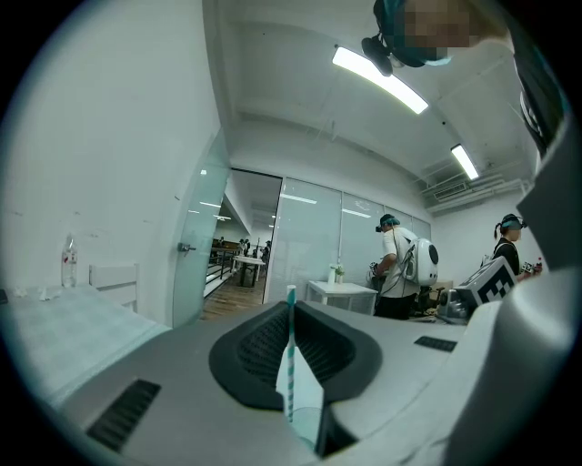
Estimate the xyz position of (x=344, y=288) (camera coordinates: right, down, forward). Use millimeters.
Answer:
(694, 726, 1637)

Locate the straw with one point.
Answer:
[291, 355]

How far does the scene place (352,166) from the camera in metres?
2.484

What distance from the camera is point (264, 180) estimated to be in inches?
93.23

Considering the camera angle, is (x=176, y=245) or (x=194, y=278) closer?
(x=176, y=245)

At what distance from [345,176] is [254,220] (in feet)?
7.789

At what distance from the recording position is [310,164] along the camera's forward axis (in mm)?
2264

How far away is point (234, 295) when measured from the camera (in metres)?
2.664

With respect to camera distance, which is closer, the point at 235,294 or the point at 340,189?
the point at 340,189

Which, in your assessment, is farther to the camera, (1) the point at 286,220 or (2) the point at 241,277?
(2) the point at 241,277

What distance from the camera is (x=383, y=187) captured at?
261.4 cm

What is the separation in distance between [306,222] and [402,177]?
10.117 ft

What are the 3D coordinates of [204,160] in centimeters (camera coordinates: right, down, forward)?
(-91.2, -75.5, 121.4)

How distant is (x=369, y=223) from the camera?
2.363 meters

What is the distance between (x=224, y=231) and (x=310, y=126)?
10.202 ft

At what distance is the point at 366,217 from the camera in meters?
2.360

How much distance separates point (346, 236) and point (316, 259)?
26.96 inches

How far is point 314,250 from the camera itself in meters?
2.040
